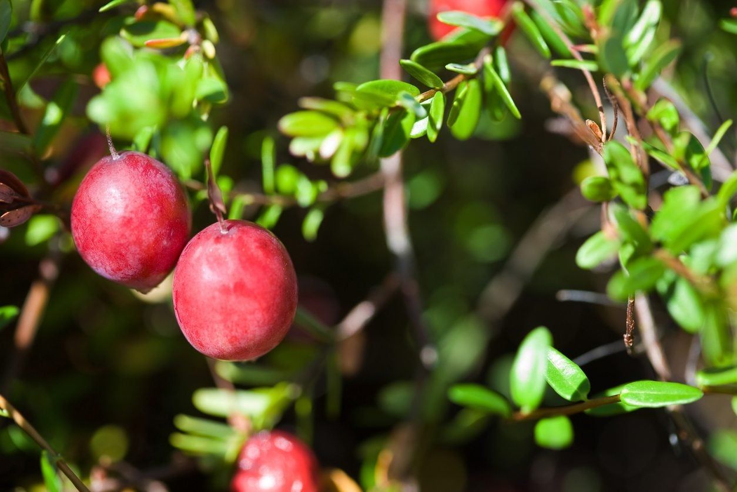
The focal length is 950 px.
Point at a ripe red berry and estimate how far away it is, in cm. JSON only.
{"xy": [234, 291], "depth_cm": 10.0}
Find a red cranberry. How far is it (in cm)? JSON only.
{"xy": [130, 220], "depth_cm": 10.1}
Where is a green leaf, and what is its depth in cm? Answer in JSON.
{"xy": [531, 369], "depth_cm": 10.4}
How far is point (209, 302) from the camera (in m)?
0.10
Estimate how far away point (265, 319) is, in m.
0.10
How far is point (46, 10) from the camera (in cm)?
12.2
